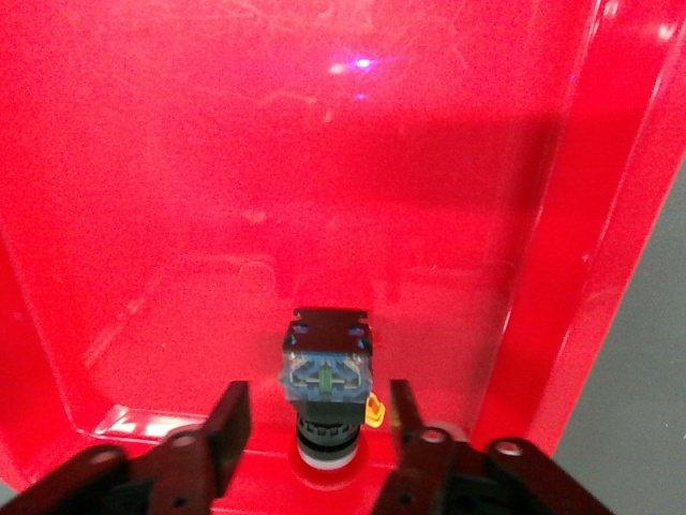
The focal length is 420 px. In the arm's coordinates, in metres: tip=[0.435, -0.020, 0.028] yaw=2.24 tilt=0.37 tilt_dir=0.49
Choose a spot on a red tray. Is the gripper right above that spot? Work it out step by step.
Red tray: pixel (268, 160)
Spot straight below the gripper: (320, 419)
Offset right in the picture ≈ -0.018 m
Offset up in the picture ≈ 0.095 m
Picture right, in the arm's axes = (cos(yaw), sin(yaw)) = (cos(2.24), sin(2.24)) = (-0.620, 0.784)
Picture up, in the arm's axes = (-sin(yaw), cos(yaw)) = (-0.784, -0.620)
Move = offset right * picture right + offset up * picture up = -0.018 * (-0.620, 0.784) + 0.095 * (-0.784, -0.620) = (-0.063, -0.073) m
Target = tip + move = (0.435, -0.020) + (-0.063, -0.073) = (0.372, -0.093) m
Distance to move = sqrt((-0.063)^2 + (-0.073)^2) = 0.096 m
Lined up (within 0.02 m)? 0.096 >= 0.02, so no
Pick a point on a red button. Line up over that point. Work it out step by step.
Red button: pixel (327, 361)
Spot straight below the gripper: (320, 419)
Offset right in the picture ≈ 0.004 m
Offset up in the picture ≈ 0.031 m
Picture right, in the arm's axes = (cos(yaw), sin(yaw)) = (cos(2.24), sin(2.24)) = (-0.620, 0.784)
Picture up, in the arm's axes = (-sin(yaw), cos(yaw)) = (-0.784, -0.620)
Move = offset right * picture right + offset up * picture up = 0.004 * (-0.620, 0.784) + 0.031 * (-0.784, -0.620) = (-0.027, -0.016) m
Target = tip + move = (0.435, -0.020) + (-0.027, -0.016) = (0.408, -0.036) m
Distance to move = sqrt((-0.027)^2 + (-0.016)^2) = 0.031 m
Lined up to begin with (within 0.02 m)? 0.031 >= 0.02, so no
